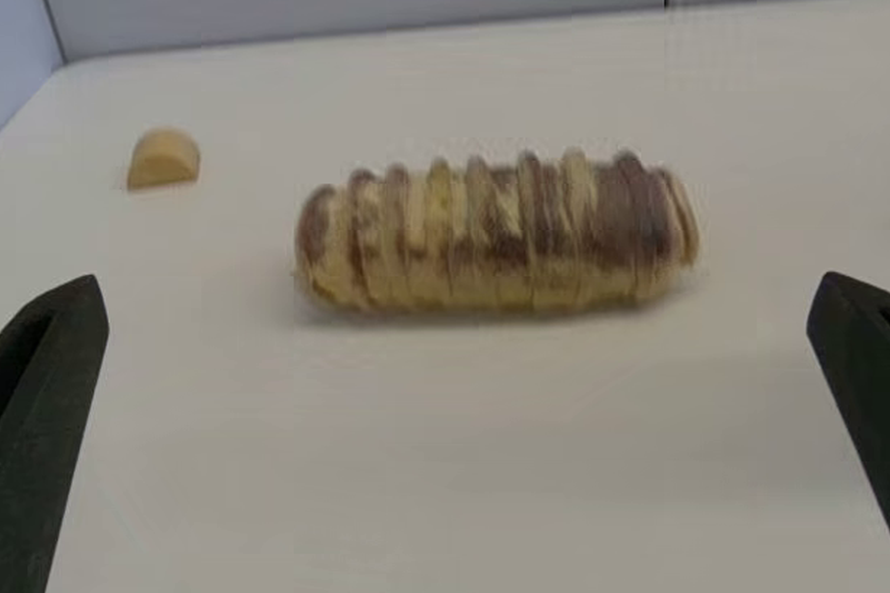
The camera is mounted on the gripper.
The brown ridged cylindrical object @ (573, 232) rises 4 centimetres from the table.
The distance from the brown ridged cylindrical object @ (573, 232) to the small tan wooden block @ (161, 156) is 23 centimetres.
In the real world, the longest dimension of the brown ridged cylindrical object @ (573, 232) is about 15 centimetres.
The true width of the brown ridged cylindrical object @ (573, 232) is 6 centimetres.
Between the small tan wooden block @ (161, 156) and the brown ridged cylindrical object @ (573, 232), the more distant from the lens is the small tan wooden block.
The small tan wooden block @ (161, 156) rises 2 centimetres from the table.
